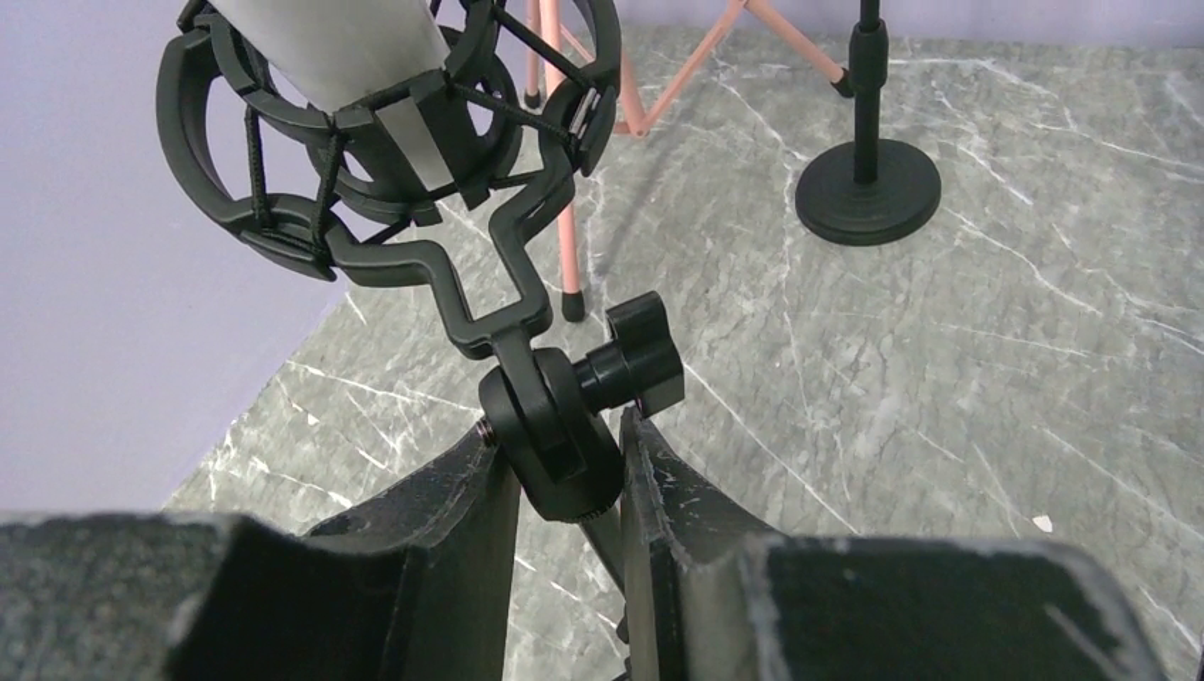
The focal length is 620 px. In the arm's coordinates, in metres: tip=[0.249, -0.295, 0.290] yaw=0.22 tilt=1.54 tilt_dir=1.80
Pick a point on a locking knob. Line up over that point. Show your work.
Locking knob: pixel (633, 362)
Going straight down, the gripper lands at: (575, 416)
Offset right in the image ~ 0.026 m
Offset up in the image ~ -0.017 m, after correcting for the viewing angle (in raw pixels, the point is above the landing spot)
Image right, in the arm's axes = (cos(yaw), sin(yaw)) = (cos(0.22), sin(0.22)) = (0.976, 0.218)
Image up, in the arm's axes = (-sin(yaw), cos(yaw)) = (-0.218, 0.976)
Move = offset right * image right + offset up * image up = 0.026 * (0.976, 0.218) + (-0.017) * (-0.218, 0.976) = (0.029, -0.011) m
New position = tip + move = (0.249, -0.295) + (0.029, -0.011) = (0.278, -0.306) m
Length of the move = sqrt(0.029**2 + (-0.011)**2) = 0.031 m
Lined up already (within 0.02 m)? 0.031 >= 0.02, so no
